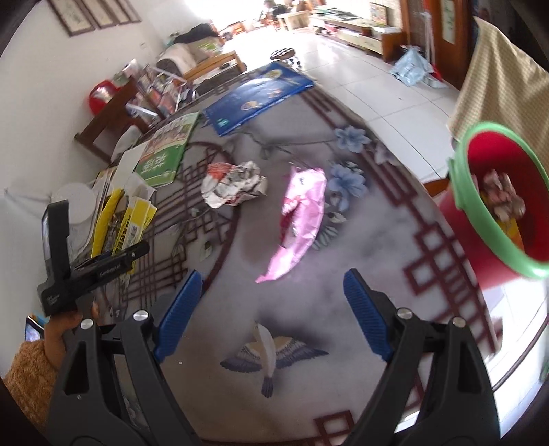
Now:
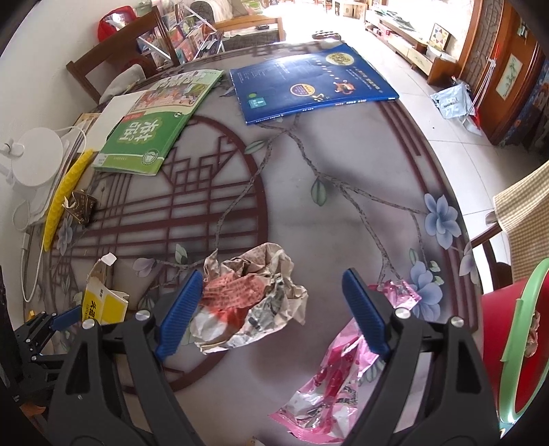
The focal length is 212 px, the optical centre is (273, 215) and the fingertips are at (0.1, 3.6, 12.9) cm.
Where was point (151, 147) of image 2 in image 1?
[165, 168]
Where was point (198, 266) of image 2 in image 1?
[205, 213]
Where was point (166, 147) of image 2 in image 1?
[176, 165]
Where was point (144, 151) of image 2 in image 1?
[162, 172]
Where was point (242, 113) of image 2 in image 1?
[216, 132]
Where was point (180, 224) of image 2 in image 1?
[192, 198]
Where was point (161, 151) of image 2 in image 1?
[173, 168]
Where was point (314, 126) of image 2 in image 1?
[258, 123]
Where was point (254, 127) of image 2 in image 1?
[224, 137]
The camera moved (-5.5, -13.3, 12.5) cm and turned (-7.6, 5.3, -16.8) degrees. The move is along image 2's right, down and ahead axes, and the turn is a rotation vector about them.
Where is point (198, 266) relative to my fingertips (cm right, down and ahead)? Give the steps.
In image 1: (205, 213)
Lens distortion: small
Without the rotation = (205, 213) rotated by (7.6, -5.3, 16.8) degrees = (189, 161)
Shift in y = 161 − 266 = -105 px
Pixels from centre = 161 − 215 = -54 px
Depth = (focal length × move down − pixels from centre × move ahead) ÷ shift = (212 × (-13.3) − (-54) × 12.5) ÷ (-105) = (-2819.6 − (-675)) ÷ (-105) = -2144.6 ÷ (-105) = 20.4 cm
Right of the camera ≈ -7.7 cm
Down from the camera ≈ 5.3 cm
From the fingertips = (right, down, depth) − fingertips = (-7.7, 5.3, 20.4) − (0.1, 3.6, 12.9) = (-7.8, 1.7, 7.5) cm
Between the fingers? no
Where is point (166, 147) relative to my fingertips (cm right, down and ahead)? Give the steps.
In image 1: (176, 165)
Lens distortion: too large to triangulate
Depth by eye ≈ 26.3 cm
Right of the camera ≈ -15.1 cm
Down from the camera ≈ -9.6 cm
From the fingertips = (right, down, depth) − fingertips = (-15.1, -9.6, 26.3) − (0.1, 3.6, 12.9) = (-15.2, -13.2, 13.4) cm
Between the fingers? no
